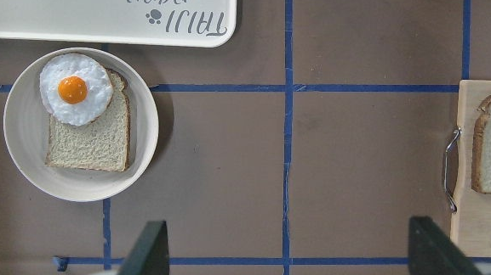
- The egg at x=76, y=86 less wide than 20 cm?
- Yes.
